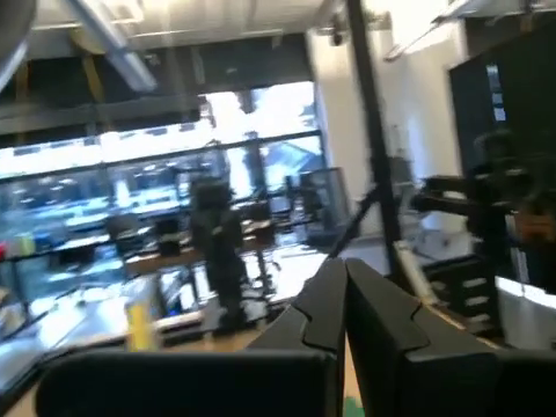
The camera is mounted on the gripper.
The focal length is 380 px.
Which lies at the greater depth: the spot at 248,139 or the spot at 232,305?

The spot at 248,139.

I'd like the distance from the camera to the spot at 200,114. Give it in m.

4.2 m.

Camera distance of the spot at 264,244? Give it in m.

2.0 m.

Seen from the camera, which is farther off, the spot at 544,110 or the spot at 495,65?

The spot at 495,65.

